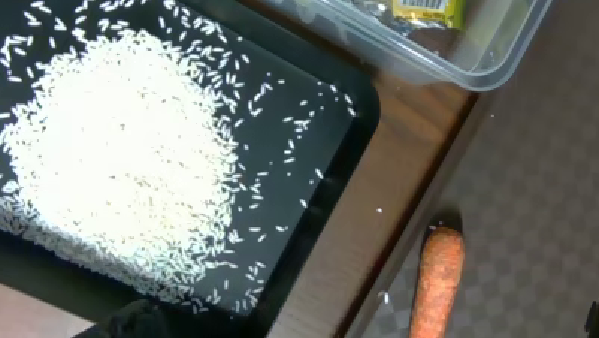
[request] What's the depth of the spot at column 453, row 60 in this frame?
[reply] approximately 30 cm
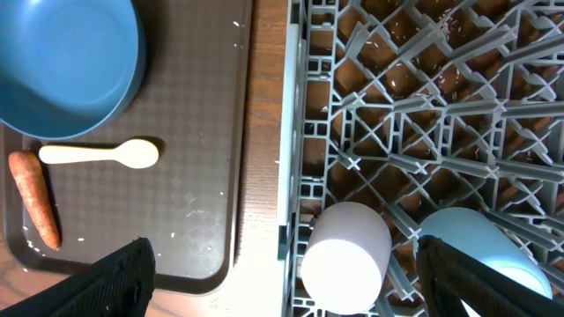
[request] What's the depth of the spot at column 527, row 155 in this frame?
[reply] approximately 29 cm
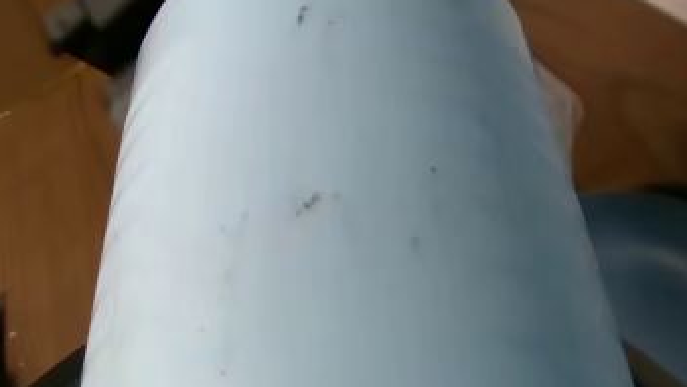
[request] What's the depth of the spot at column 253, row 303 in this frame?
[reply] approximately 6 cm
